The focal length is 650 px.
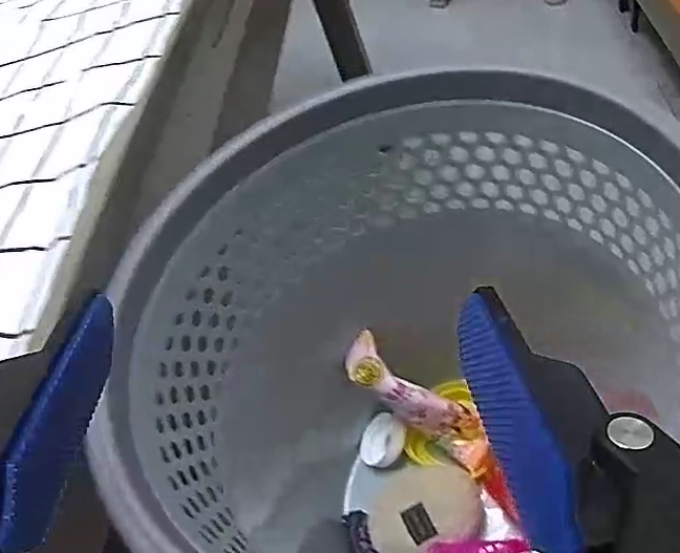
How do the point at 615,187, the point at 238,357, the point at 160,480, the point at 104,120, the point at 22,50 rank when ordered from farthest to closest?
1. the point at 22,50
2. the point at 238,357
3. the point at 104,120
4. the point at 615,187
5. the point at 160,480

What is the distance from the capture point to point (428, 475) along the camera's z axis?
412mm

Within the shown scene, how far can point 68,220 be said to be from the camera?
0.872 ft

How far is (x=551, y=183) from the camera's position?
31.8 cm

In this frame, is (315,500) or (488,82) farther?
(315,500)

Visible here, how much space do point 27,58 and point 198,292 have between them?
0.236 metres

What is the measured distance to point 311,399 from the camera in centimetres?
42.2

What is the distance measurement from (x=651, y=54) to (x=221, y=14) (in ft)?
3.855

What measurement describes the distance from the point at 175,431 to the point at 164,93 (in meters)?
0.187

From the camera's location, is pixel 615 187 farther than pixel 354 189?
No

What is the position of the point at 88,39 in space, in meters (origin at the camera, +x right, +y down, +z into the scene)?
(-0.169, -0.156, 0.389)

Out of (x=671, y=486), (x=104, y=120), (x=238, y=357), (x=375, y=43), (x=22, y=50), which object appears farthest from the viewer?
(x=375, y=43)

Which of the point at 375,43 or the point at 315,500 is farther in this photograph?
the point at 375,43

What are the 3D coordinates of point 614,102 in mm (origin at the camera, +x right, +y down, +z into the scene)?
(119, -70, 252)

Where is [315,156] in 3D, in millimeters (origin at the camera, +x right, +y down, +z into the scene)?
(-13, -62, 331)

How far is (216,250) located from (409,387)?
0.167 m

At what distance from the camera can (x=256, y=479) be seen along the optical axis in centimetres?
35.6

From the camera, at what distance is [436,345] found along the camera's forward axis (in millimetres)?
444

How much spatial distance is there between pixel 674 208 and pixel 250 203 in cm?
20.4

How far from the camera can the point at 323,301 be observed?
0.389 meters

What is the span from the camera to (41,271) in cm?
25.4

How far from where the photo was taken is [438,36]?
153.6cm

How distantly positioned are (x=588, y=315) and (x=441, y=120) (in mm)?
141
